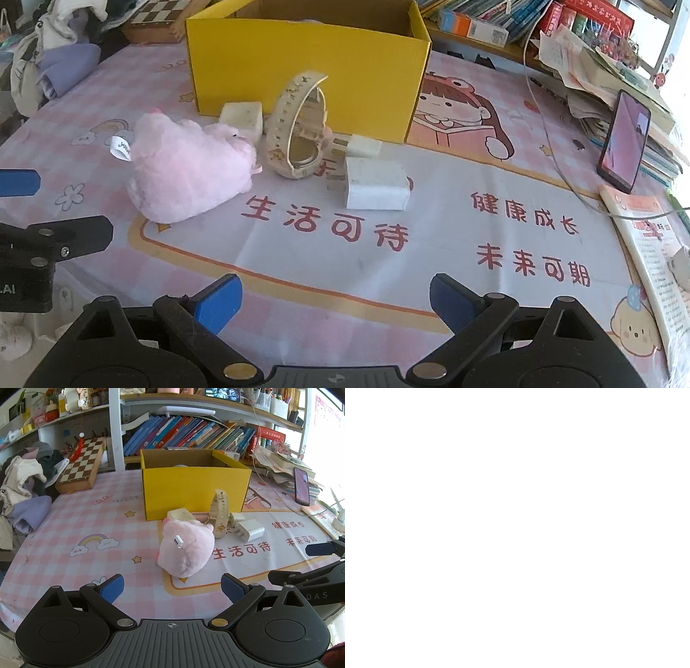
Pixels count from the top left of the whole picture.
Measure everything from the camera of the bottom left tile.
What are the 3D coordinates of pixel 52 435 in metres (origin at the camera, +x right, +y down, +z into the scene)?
(-0.640, -0.538, 0.541)

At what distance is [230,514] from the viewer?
33.4 centimetres

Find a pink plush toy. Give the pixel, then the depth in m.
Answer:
[185, 547], 0.194 m

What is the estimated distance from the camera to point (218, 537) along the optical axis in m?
0.301

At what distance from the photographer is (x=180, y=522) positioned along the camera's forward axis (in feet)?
0.681

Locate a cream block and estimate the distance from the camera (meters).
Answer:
(181,515), 0.312 meters

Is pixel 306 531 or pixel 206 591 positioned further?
pixel 306 531

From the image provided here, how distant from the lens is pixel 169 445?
0.637m

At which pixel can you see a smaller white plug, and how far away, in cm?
(237, 517), 32.1 cm

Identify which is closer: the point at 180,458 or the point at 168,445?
the point at 180,458

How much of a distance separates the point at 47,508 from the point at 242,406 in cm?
81.4

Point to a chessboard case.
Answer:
[82, 463]

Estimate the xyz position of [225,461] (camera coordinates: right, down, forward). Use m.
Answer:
(0.146, -0.209, 0.397)

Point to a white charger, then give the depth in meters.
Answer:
(250,530), 0.287 meters

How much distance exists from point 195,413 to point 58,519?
0.610 m

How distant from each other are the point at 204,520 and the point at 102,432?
0.776 m

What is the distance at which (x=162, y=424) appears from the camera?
571 mm

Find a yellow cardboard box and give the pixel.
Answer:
[194, 488]

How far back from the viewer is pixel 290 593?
0.073 meters

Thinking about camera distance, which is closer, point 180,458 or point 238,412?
point 180,458

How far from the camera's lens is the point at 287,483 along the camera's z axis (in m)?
0.531

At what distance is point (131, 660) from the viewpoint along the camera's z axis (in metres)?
0.039

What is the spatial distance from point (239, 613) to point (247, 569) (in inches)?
8.32
